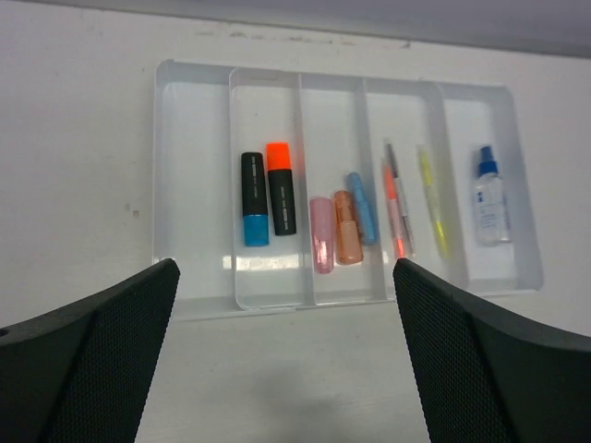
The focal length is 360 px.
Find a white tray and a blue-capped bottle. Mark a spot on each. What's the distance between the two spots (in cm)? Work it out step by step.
White tray: at (192, 185), depth ≈ 39.3 cm
Blue-capped bottle: at (488, 197), depth ≈ 45.3 cm
Gap in the image plane ≈ 35.7 cm
Depth gap = 45.3 − 39.3 = 6.0 cm
Distance = √(gap in the image plane² + depth gap²) = √(35.7² + 6.0²) = 36.2 cm
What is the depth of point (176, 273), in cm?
14.4
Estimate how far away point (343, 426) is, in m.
0.385
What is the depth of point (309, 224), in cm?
39.9
